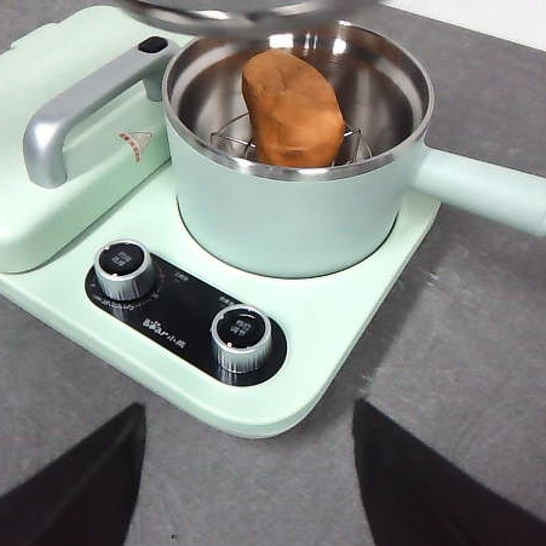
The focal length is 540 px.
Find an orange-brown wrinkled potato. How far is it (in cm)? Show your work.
Location: (298, 121)
Edges: (250, 119), (335, 99)
Size in the image = √((335 - 250)² + (119 - 99)²) = 87 px
Physical size ≈ 5.3 cm
Depth = focal length × physical size / size in the image = 540 × 5.3 / 87 = 32.9 cm
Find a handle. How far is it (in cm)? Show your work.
Location: (144, 63)
Edges: (27, 167), (171, 42)
Size in the image = √((171 - 27)² + (167 - 42)²) = 191 px
Physical size ≈ 13.0 cm
Depth = focal length × physical size / size in the image = 540 × 13.0 / 191 = 36.8 cm
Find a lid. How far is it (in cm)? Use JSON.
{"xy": [235, 18], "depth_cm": 26.9}
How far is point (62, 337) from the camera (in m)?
0.380
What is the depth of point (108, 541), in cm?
9.9
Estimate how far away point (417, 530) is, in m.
0.086
